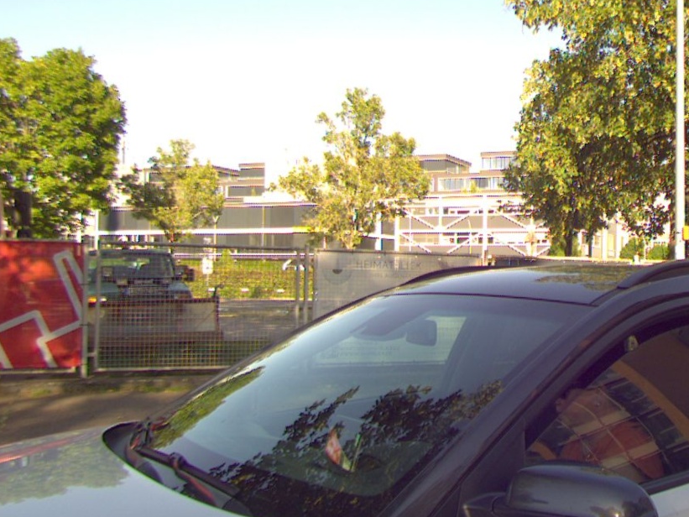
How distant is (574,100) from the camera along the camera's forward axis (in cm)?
1658

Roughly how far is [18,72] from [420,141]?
13793mm

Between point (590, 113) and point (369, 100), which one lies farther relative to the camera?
point (369, 100)

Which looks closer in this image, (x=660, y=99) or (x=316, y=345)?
(x=316, y=345)

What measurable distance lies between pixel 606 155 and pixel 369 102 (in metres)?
15.5

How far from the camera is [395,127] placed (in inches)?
1266

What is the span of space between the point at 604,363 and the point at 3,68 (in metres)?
29.2

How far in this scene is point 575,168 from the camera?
18.4 m

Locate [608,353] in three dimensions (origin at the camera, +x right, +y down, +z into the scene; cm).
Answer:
(105, 37, 319)

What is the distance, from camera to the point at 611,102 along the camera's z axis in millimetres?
15740

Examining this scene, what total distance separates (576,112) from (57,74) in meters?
20.1

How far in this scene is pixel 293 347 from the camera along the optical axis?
2623 mm

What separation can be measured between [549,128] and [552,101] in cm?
94

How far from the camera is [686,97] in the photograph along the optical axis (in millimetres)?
13790

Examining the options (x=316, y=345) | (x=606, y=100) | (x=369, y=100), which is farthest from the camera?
(x=369, y=100)

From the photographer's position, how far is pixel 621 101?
18.4m

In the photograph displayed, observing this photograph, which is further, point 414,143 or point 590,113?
point 414,143

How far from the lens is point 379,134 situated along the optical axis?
3236 centimetres

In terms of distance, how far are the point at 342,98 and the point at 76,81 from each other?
9319mm

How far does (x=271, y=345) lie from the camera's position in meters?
2.82

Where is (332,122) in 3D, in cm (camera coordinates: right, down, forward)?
(-30, -496, 3216)

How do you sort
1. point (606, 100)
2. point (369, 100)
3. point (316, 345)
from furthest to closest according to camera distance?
1. point (369, 100)
2. point (606, 100)
3. point (316, 345)

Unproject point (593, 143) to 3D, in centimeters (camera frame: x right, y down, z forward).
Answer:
(588, -263, 1896)
